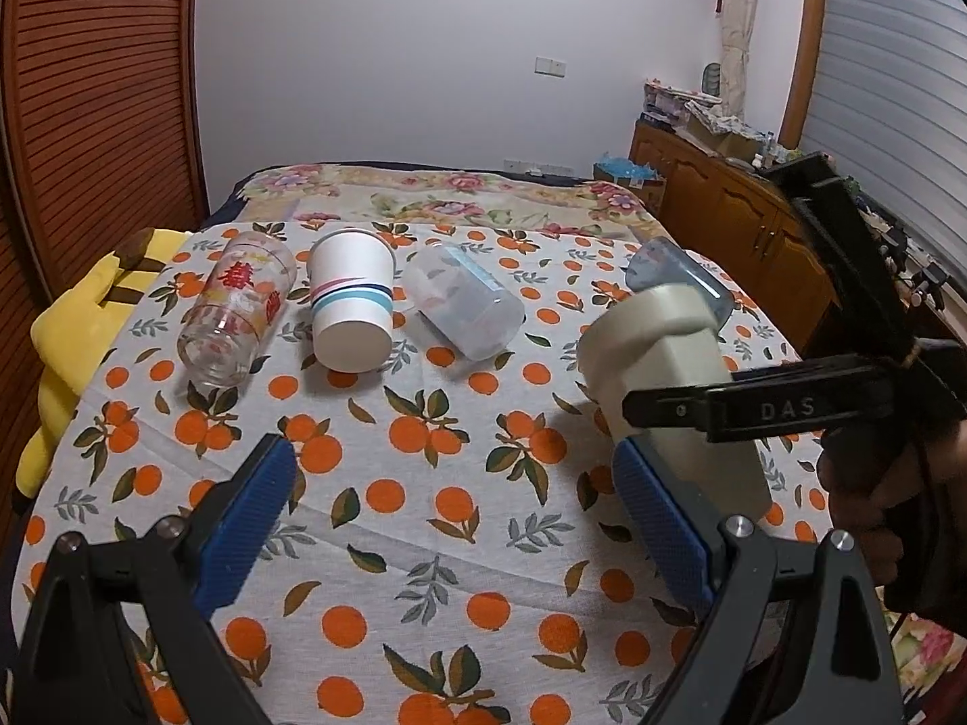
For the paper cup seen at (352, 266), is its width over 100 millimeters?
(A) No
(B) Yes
(A)

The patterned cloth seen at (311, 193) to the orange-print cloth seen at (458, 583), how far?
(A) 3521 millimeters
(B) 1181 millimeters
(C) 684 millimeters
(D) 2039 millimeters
(B)

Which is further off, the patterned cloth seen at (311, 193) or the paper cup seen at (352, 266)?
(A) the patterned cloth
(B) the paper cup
(A)

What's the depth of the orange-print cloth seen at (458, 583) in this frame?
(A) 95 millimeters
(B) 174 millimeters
(B)

